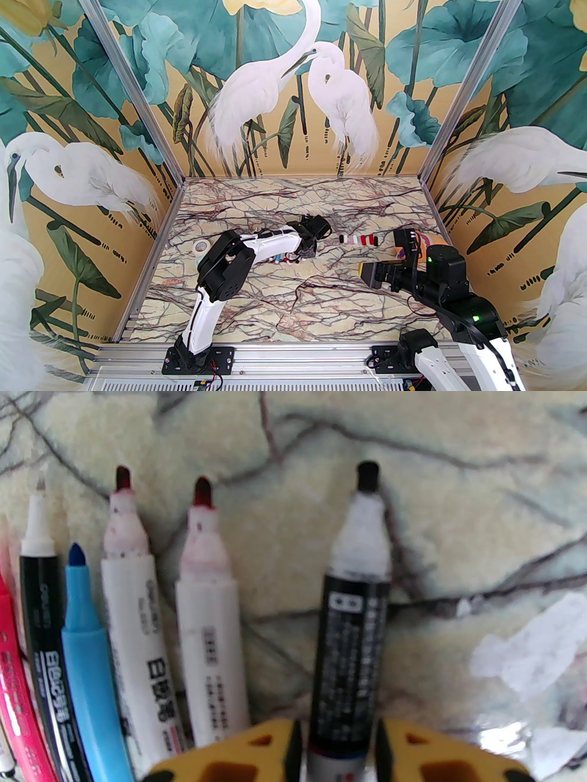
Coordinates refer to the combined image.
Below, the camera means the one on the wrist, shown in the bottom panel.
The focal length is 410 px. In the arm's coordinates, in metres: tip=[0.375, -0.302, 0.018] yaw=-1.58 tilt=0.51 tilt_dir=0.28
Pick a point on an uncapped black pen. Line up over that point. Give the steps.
Uncapped black pen: at (349, 630)
Spot straight below the gripper: (319, 720)
Error right in the image ≈ 0.009 m
Error up in the image ≈ 0.025 m
Image right, in the arm's axes = (cos(yaw), sin(yaw)) = (cos(-1.58), sin(-1.58)) = (-0.009, -1.000)
Image up, in the arm's axes = (-sin(yaw), cos(yaw)) = (1.000, -0.009)
Move = error right × image right + error up × image up = 0.009 × (-0.009, -1.000) + 0.025 × (1.000, -0.009) = (0.025, -0.009) m
Goal = tip + move = (0.375, -0.302) + (0.025, -0.009) = (0.400, -0.311) m
Distance to move = √(0.025² + (-0.009)²) = 0.027 m
Lined up before the move (within 0.02 m)? 0.027 ≥ 0.02, so no
